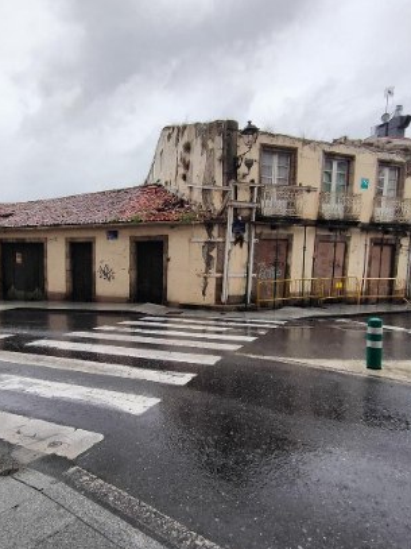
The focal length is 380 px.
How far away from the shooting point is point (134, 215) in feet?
51.6

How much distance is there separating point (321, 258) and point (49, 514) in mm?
15731

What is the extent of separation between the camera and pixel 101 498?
9.68ft

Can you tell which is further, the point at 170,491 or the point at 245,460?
the point at 245,460

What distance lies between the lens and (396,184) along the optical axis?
1854cm

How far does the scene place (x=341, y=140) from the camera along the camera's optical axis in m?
17.6

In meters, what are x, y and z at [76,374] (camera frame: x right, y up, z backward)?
(-2.21, -1.70, -6.19)

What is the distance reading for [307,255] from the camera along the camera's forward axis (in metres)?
16.5

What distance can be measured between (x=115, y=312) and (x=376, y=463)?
11.4 m

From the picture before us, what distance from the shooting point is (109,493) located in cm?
303

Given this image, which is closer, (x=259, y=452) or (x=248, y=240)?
(x=259, y=452)

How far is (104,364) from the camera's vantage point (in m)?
6.78

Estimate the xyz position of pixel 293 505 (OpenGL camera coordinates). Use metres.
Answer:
(0.71, -1.89, -3.09)

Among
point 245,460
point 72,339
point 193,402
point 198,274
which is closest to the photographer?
point 245,460

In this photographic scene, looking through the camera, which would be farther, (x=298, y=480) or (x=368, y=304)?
(x=368, y=304)

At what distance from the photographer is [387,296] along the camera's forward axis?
1859 cm

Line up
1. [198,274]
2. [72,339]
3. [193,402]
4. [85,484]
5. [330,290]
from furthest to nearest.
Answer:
[330,290] > [198,274] > [72,339] > [193,402] > [85,484]

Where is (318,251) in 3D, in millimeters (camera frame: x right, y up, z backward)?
(4784, 948, -16849)

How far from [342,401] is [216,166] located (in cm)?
1080

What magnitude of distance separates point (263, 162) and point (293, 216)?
2.42m

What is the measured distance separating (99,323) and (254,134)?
898cm

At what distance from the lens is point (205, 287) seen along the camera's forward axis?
14.6m

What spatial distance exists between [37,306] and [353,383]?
13.0 metres
